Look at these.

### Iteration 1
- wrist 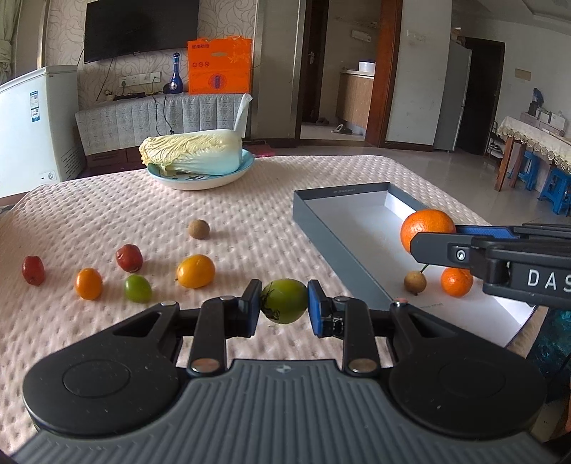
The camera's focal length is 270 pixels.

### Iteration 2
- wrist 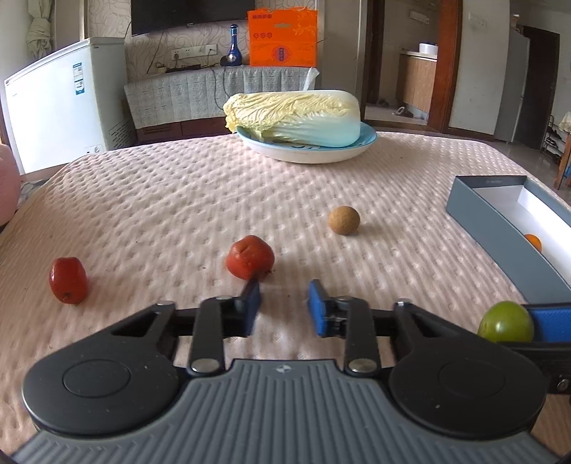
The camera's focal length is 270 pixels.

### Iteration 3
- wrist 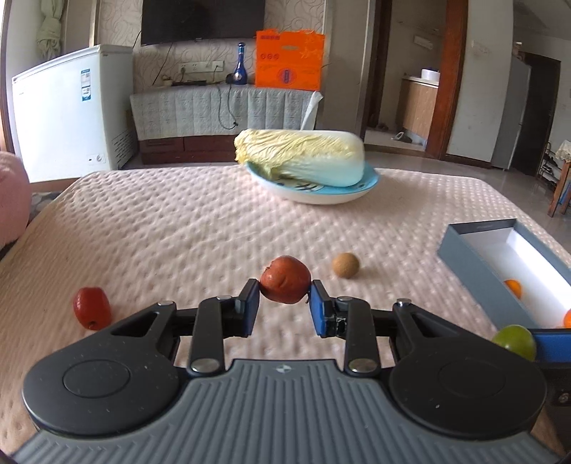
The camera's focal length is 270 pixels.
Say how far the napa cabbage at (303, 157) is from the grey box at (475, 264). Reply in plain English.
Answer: About 26 cm.
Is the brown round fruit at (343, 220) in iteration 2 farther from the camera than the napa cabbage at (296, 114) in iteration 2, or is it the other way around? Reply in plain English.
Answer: The napa cabbage is further.
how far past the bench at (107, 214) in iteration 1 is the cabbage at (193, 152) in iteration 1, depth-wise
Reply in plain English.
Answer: About 8 cm further away.
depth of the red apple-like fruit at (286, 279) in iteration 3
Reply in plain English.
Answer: It's about 15 cm away.
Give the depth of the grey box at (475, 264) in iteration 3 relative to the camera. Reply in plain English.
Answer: I'd say 22 cm.
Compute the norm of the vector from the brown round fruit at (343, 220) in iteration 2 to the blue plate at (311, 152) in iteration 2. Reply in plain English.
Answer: ~11 cm
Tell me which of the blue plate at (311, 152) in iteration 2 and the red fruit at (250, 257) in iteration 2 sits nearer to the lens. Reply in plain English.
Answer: The red fruit is nearer.
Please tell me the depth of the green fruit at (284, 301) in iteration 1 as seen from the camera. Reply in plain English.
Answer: I'd estimate 13 cm.
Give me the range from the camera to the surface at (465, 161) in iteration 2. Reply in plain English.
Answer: It's roughly 38 cm from the lens.
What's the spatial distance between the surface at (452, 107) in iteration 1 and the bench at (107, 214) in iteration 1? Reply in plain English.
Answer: Close to 362 cm.
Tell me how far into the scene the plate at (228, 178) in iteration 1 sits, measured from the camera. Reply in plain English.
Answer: Close to 43 cm.
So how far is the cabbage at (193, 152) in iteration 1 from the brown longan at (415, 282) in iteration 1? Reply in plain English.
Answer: It comes to 39 cm.
